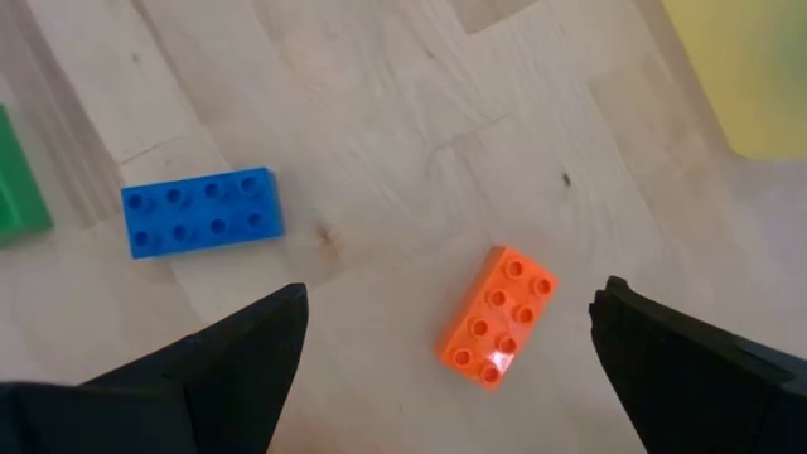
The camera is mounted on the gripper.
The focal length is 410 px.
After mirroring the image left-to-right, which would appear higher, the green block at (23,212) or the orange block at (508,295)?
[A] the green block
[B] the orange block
A
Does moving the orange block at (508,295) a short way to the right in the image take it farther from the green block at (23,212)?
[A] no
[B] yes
B
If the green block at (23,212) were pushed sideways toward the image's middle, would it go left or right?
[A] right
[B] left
A
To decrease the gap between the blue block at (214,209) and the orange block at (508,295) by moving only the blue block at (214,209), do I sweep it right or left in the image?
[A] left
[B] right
B
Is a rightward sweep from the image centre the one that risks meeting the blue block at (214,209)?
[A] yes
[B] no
B
